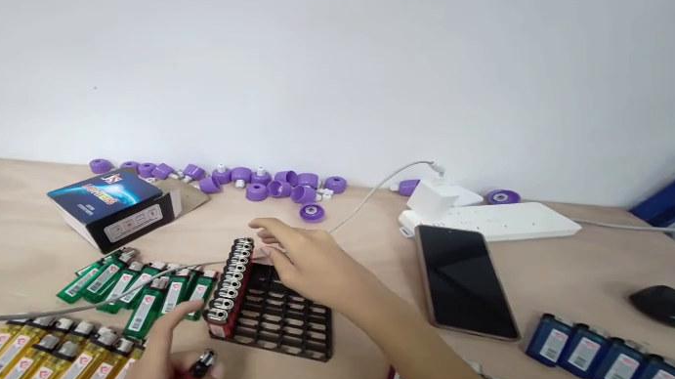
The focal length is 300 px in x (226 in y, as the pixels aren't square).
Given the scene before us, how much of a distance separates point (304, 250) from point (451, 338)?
0.205 metres

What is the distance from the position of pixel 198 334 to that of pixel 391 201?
412 millimetres

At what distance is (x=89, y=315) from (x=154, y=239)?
0.150 meters

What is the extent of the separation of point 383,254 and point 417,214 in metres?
0.100

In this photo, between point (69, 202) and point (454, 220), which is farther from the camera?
point (454, 220)

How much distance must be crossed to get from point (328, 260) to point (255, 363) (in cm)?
15.6

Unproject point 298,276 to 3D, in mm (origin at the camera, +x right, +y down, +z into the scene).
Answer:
(-35, 104, 278)

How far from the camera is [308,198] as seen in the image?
0.512 metres

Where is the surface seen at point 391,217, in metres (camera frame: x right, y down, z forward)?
(0.076, 0.059, 0.542)

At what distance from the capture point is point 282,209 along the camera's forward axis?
500 millimetres

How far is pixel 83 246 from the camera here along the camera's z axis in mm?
344

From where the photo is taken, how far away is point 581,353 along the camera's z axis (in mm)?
394

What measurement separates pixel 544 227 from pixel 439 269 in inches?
30.40

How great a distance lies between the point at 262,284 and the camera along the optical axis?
35.8cm

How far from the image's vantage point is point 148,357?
0.188 metres

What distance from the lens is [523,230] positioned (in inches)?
21.44

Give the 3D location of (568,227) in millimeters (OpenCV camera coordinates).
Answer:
(304, 72, 574)

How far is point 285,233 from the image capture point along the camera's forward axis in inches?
11.39

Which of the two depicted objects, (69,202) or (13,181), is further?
(13,181)

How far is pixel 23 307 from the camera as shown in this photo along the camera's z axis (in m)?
0.246
